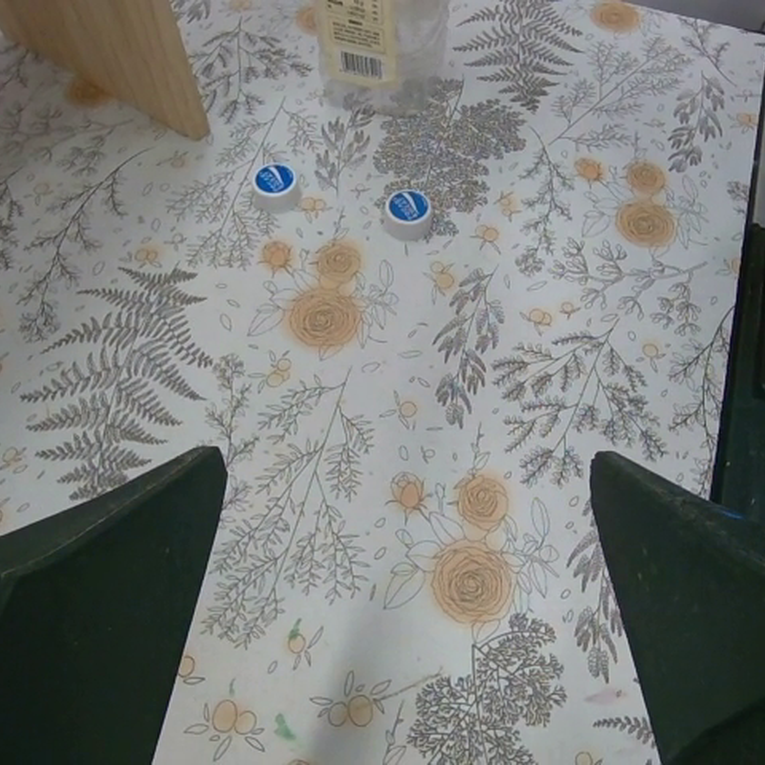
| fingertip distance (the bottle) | 0.355 m. |
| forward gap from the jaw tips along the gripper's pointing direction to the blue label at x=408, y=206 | 0.256 m. |
